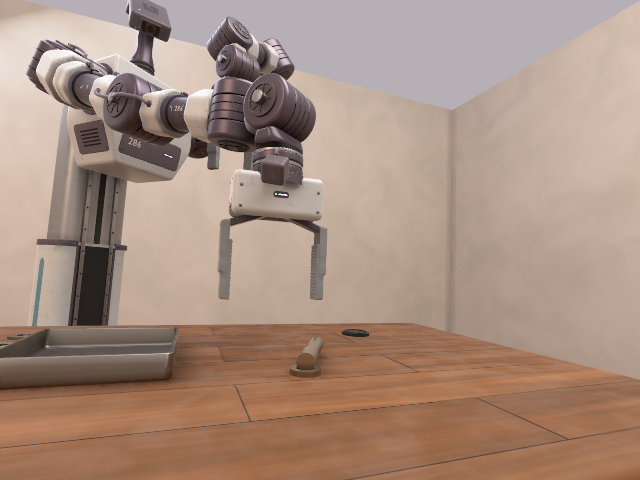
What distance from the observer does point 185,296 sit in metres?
2.23

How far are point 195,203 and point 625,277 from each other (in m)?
2.46

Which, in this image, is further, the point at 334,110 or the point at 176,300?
the point at 334,110

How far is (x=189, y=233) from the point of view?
2.27m

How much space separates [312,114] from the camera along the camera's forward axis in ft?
1.49

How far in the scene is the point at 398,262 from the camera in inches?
110.75

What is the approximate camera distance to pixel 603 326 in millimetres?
1876

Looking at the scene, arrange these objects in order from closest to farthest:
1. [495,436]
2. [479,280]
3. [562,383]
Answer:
[495,436]
[562,383]
[479,280]

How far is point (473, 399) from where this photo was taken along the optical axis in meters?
0.34

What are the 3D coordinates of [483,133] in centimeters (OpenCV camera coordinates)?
(128.2, -83.5, 276.1)

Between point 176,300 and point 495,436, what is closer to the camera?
point 495,436

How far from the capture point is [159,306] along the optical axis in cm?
217.5

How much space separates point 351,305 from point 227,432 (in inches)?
95.90

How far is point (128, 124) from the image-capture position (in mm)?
558

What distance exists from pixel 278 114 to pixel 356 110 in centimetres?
254.0

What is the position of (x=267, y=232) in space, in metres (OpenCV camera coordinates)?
(-0.365, -0.052, 2.450)

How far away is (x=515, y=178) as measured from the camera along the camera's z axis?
245.6 centimetres

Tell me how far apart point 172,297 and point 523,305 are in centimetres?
227.3

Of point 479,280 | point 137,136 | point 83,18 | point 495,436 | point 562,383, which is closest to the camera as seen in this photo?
point 495,436

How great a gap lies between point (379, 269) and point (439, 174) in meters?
1.01

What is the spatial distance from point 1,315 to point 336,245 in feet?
6.61

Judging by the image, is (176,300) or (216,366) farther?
(176,300)

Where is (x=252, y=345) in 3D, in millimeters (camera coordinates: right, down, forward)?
(-103, 161, 537)
